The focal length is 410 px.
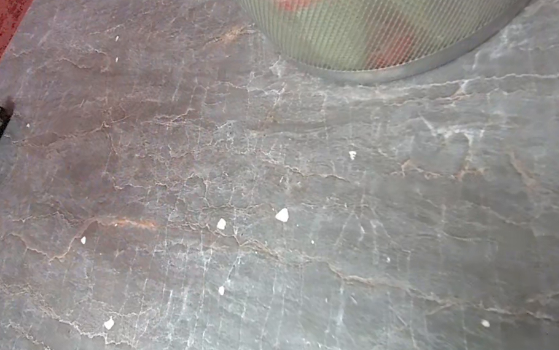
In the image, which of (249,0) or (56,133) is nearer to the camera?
(249,0)

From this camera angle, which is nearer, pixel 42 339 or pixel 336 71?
pixel 336 71

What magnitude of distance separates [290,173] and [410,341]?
0.394 feet

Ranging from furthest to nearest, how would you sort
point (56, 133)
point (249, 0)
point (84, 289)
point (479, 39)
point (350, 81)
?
point (56, 133) → point (84, 289) → point (350, 81) → point (479, 39) → point (249, 0)

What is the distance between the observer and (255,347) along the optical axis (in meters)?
0.261

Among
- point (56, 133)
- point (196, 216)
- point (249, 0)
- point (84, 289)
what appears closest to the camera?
point (249, 0)

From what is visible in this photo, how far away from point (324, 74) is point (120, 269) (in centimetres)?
21.2

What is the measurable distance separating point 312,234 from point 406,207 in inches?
2.32

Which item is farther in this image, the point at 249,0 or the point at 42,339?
the point at 42,339

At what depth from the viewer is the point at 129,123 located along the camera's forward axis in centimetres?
38.1

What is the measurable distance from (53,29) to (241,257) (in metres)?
0.417

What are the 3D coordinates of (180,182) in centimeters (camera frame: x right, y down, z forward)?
(-8.2, 0.6, 33.0)

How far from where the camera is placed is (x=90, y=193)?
372mm

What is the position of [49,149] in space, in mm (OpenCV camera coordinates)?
(-248, -26, 423)

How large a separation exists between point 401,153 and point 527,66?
8.3 cm

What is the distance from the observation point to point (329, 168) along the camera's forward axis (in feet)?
0.915

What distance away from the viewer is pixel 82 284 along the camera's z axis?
339mm

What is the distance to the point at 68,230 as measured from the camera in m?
0.369

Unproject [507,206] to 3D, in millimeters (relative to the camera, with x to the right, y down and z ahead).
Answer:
(118, 15, 230)

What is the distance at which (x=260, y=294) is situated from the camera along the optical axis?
0.887 ft

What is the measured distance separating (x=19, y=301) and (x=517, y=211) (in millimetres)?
397

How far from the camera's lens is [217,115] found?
0.338 metres

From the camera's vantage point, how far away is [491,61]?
258 millimetres
